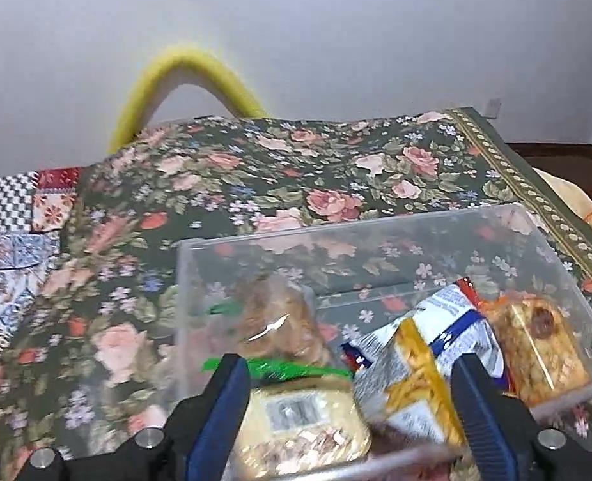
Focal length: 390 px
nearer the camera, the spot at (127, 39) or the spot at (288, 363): The spot at (288, 363)
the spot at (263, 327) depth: 8.6 inches
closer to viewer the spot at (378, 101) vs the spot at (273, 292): The spot at (273, 292)
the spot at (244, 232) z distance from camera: 14.4 inches
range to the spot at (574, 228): 14.3 inches
